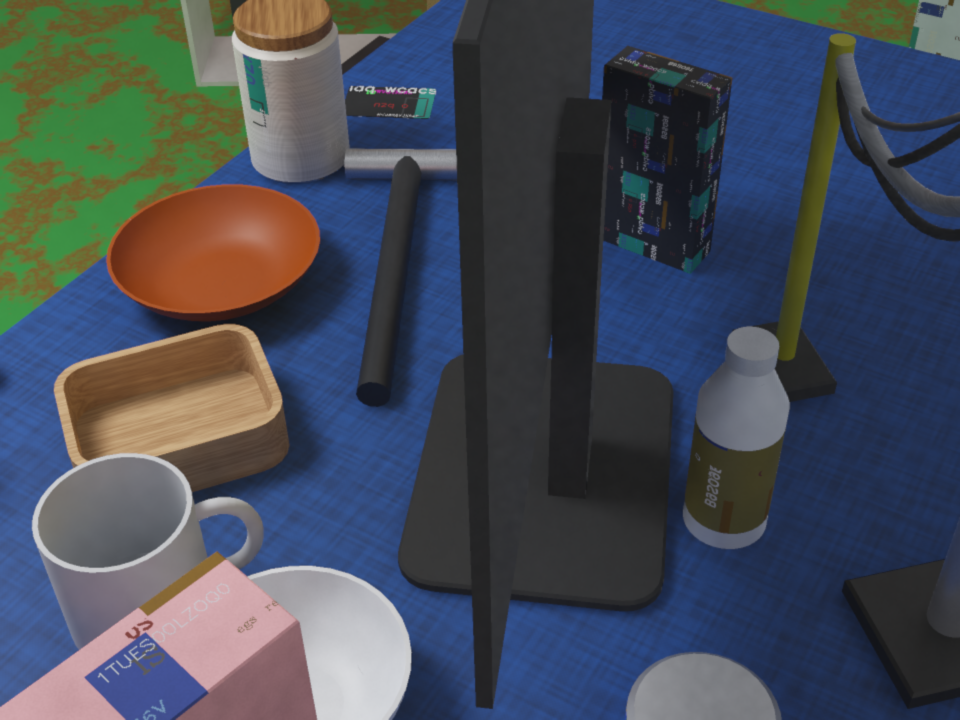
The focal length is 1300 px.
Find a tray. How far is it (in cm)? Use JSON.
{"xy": [179, 406], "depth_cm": 94.6}
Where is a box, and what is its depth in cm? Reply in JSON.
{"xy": [663, 156], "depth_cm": 100.0}
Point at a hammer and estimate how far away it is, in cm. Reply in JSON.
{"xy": [392, 253], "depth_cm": 104.0}
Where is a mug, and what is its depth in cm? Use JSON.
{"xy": [124, 529], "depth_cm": 82.5}
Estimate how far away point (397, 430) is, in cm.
92.8
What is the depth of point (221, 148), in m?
2.73
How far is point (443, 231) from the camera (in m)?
1.10
